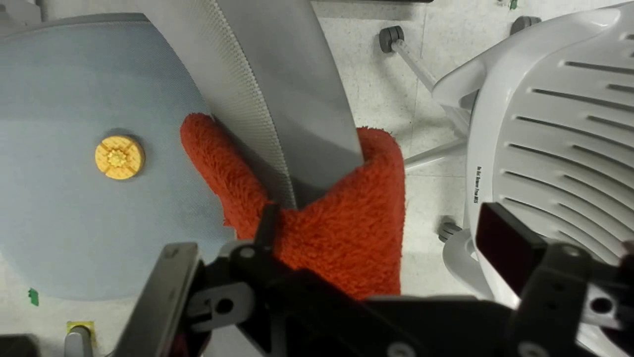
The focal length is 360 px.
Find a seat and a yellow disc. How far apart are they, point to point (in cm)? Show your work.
Seat: pixel (109, 75), depth ≈ 57.8 cm
Yellow disc: pixel (120, 159), depth ≈ 58.9 cm
Difference in the image plane ≈ 13.4 cm
Depth difference = 58.9 - 57.8 = 1.1 cm
Total distance = sqrt(difference in the image plane^2 + depth difference^2) = sqrt(13.4^2 + 1.1^2) = 13.4 cm
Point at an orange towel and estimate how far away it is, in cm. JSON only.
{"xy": [340, 237], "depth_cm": 18.0}
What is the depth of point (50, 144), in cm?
59.5
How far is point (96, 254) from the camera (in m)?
0.636
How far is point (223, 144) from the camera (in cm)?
27.1
